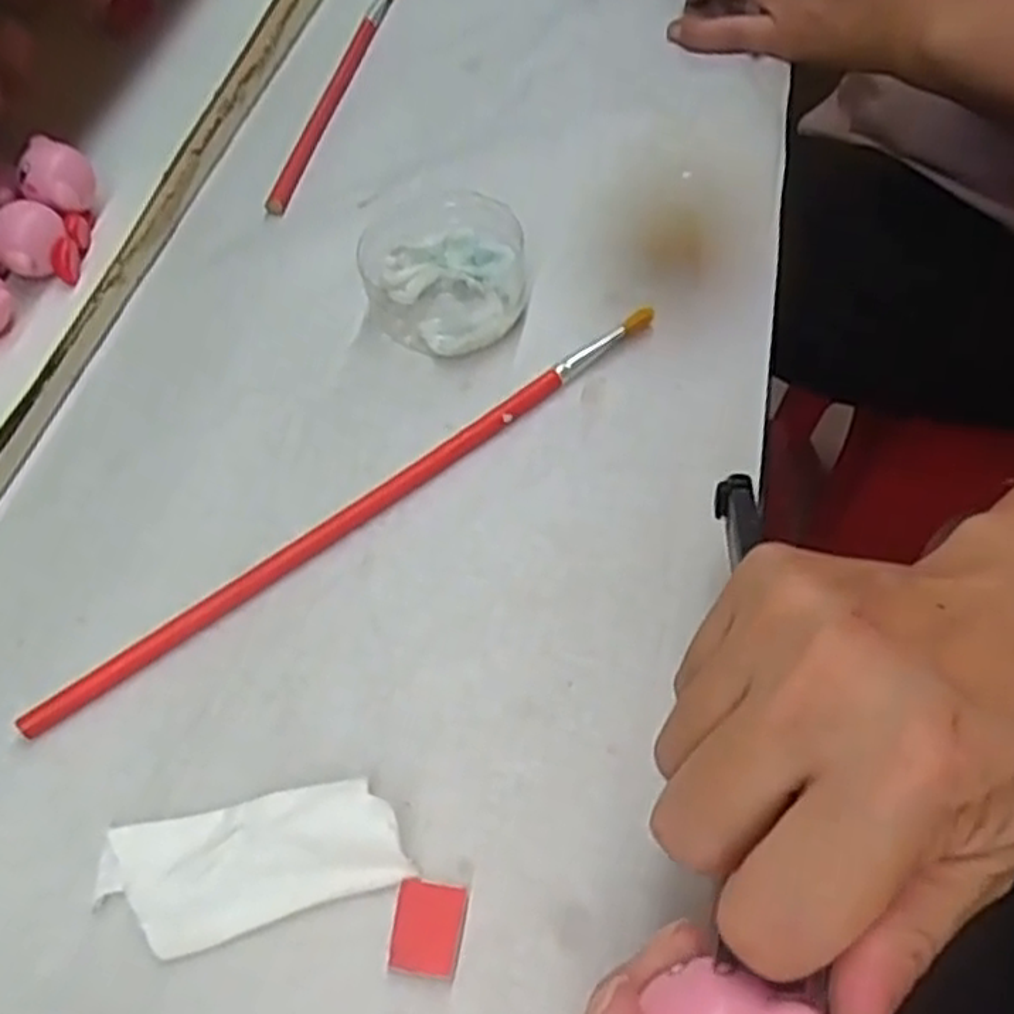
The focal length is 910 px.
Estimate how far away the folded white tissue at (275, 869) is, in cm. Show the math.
Edge pixels: (94, 903), (400, 836)
True size ≈ 8.6 cm
Size in pixels = √((400 - 94)² + (903 - 836)²) = 313 px
Depth = focal length · true size / size in pixels = 910 · 8.6 / 313 = 25.0 cm
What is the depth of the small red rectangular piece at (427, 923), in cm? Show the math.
Edge pixels: (436, 883), (418, 977)
True size ≈ 2.5 cm
Size in pixels = √((436 - 418)² + (977 - 883)²) = 96 px
Depth = focal length · true size / size in pixels = 910 · 2.5 / 96 = 23.7 cm
